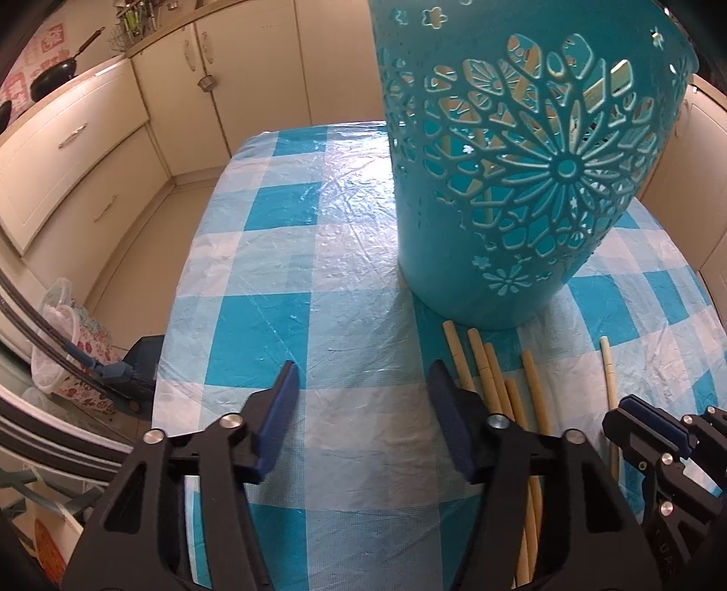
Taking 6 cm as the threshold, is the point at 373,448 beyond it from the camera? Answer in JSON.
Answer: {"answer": true}
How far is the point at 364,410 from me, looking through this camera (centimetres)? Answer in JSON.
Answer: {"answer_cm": 12}
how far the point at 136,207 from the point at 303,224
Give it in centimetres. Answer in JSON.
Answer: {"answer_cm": 117}
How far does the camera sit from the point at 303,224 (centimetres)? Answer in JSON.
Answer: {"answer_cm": 19}
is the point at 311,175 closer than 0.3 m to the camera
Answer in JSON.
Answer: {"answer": true}
